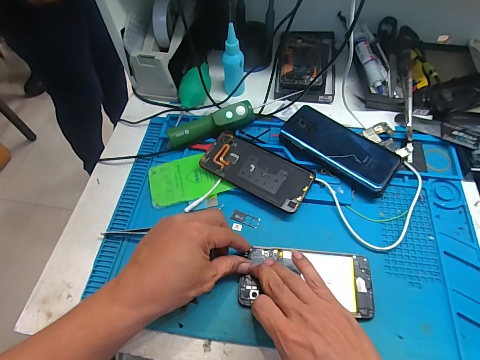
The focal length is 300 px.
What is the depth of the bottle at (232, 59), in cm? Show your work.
Edges: (232, 22), (233, 96)
True span across the line of sight ≈ 12.0 cm
Apparent span = √((233 − 232)² + (96 − 22)²) = 74 px
Distance from the camera = focal length × true span ÷ apparent span = 300 × 12.0 ÷ 74 = 48.6 cm
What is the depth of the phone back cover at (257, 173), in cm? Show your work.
Edges: (210, 147), (305, 195)
True span across the line of sight ≈ 15.3 cm
Apparent span = √((305 − 210)² + (195 − 147)²) = 106 px
Distance from the camera = focal length × true span ÷ apparent span = 300 × 15.3 ÷ 106 = 43.3 cm
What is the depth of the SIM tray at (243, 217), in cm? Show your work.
Edges: (232, 213), (259, 224)
True span across the line of sight ≈ 4.0 cm
Apparent span = √((259 − 232)² + (224 − 213)²) = 29 px
Distance from the camera = focal length × true span ÷ apparent span = 300 × 4.0 ÷ 29 = 41.4 cm
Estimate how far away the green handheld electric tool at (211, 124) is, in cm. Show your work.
Edges: (167, 138), (253, 109)
True span across the line of sight ≈ 13.9 cm
Apparent span = √((253 − 167)² + (138 − 109)²) = 91 px
Distance from the camera = focal length × true span ÷ apparent span = 300 × 13.9 ÷ 91 = 45.8 cm
